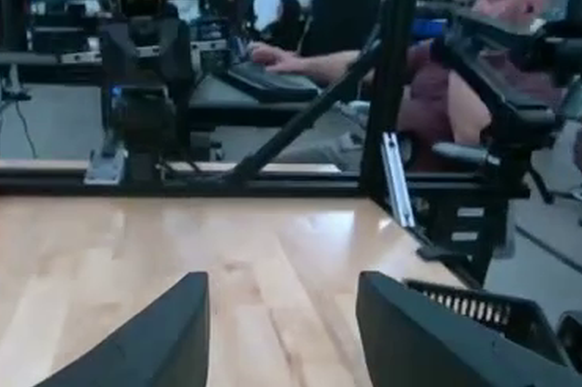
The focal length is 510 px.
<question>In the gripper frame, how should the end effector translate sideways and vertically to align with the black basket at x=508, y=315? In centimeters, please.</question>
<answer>Right by 22.6 cm, down by 18.5 cm</answer>
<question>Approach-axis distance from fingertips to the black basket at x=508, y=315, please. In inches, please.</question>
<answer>11.0 in</answer>
